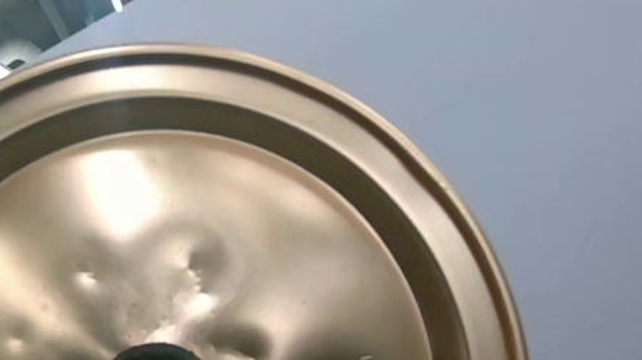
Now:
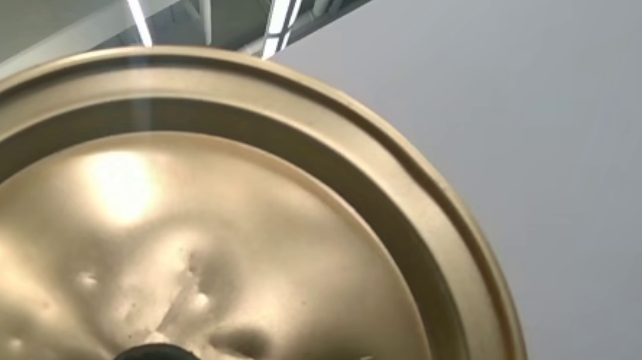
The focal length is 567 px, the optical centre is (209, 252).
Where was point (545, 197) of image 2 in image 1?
[507, 113]
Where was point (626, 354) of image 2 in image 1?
[579, 272]
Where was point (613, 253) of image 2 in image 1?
[572, 171]
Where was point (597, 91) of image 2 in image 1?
[564, 1]
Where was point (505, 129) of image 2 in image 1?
[469, 42]
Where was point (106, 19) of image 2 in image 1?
out of view
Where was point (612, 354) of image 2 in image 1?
[565, 272]
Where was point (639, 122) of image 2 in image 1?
[604, 34]
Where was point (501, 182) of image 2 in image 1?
[463, 98]
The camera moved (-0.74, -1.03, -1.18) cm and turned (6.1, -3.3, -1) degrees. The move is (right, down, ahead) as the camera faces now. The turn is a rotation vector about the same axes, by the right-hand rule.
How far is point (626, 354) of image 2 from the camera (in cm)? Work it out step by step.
In image 1: (579, 272)
Lens distortion: too large to triangulate
Estimated depth ≈ 33.8 cm
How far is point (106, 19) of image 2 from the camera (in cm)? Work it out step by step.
In image 1: out of view, so can't triangulate
Estimated depth ≈ 147.0 cm
